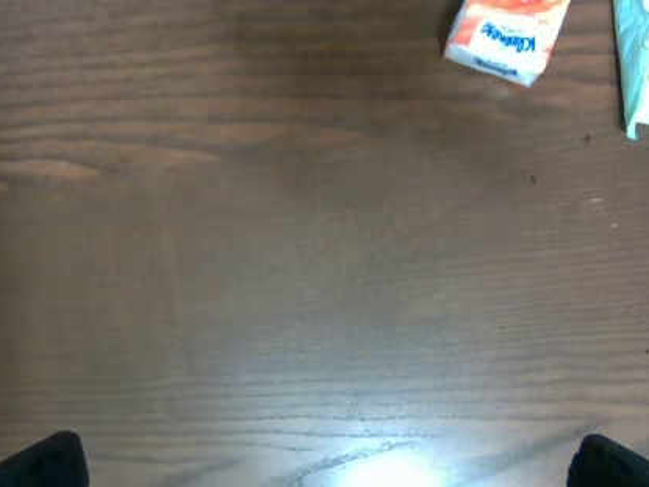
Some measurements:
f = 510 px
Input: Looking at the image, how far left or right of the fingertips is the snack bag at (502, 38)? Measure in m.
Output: Right by 0.094m.
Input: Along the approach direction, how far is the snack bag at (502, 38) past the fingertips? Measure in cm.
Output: 22.5cm.
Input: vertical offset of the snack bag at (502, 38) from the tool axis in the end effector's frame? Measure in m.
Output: Up by 0.071m.
